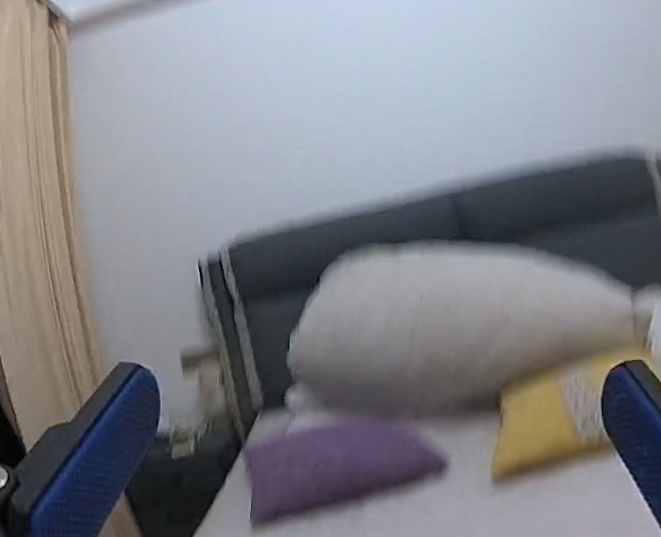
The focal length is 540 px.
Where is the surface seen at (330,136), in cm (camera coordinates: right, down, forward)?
(-0.4, -61.7, 249.1)

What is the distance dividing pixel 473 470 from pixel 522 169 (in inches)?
63.49

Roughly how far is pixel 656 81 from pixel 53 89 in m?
3.17

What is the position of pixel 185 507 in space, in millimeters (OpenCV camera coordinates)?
(-666, 1086, 2231)

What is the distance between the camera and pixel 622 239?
2.18 m

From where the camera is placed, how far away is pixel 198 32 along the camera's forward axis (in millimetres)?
2539

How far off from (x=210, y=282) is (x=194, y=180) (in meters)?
0.50

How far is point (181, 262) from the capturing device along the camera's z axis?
2578 millimetres

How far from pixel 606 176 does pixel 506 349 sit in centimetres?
124.7

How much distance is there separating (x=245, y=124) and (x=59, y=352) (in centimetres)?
139.1

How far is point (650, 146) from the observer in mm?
2337

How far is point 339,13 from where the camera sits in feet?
8.13

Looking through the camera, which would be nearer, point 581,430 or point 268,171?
point 581,430

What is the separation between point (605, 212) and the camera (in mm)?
2223

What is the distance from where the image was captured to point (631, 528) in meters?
0.70

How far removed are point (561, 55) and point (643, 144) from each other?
623 millimetres

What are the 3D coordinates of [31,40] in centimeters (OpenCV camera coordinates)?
(-151.9, -107.5, 222.9)

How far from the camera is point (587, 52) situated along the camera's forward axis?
237.2 cm

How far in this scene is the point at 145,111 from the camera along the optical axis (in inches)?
101.29

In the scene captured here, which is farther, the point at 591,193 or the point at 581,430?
the point at 591,193

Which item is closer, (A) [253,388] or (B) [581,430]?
(B) [581,430]
